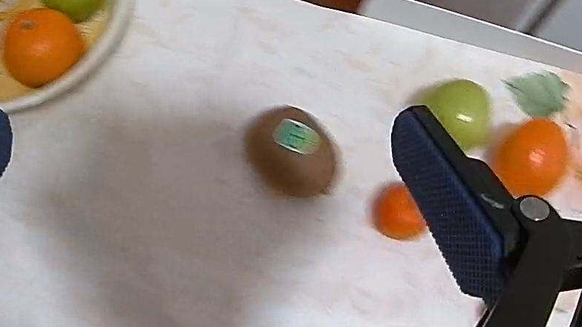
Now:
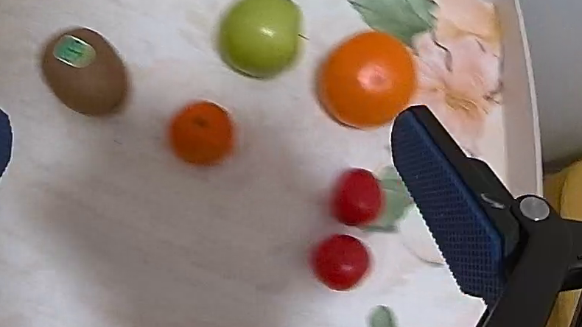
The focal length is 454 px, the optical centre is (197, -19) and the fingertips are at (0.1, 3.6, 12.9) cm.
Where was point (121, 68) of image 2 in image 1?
[332, 151]
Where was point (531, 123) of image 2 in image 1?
out of view
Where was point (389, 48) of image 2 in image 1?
[550, 133]
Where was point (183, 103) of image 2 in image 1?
[381, 183]
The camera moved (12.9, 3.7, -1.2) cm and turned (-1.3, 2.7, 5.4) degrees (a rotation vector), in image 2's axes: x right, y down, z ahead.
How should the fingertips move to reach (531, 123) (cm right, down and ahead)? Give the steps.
Match in image 1: out of view, so can't triangulate
Depth by eye ≈ 21.7 cm
Right of the camera ≈ 21.0 cm
Down from the camera ≈ 8.9 cm
From the fingertips = (right, down, depth) - fingertips = (21.0, 8.9, 21.7) - (0.1, 3.6, 12.9) = (20.9, 5.3, 8.8) cm
If I closed now, would that point be between the fingertips? no
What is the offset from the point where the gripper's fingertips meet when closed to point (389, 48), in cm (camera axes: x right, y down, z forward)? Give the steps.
Match in image 1: (550, 133)
Lens distortion: too large to triangulate
Depth by eye ≈ 24.7 cm
Right of the camera ≈ 11.2 cm
Down from the camera ≈ 3.9 cm
From the fingertips = (right, down, depth) - fingertips = (11.2, 3.9, 24.7) - (0.1, 3.6, 12.9) = (11.1, 0.3, 11.8) cm
If I closed now, would that point be between the fingertips? no
